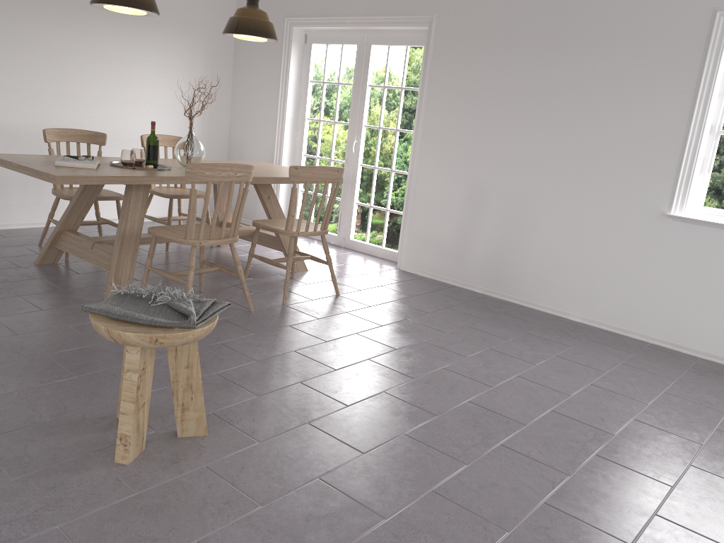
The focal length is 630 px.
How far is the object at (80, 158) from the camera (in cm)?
388.1
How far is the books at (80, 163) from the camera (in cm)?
388.6
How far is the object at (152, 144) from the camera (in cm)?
420.8
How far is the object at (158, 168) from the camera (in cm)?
419.4
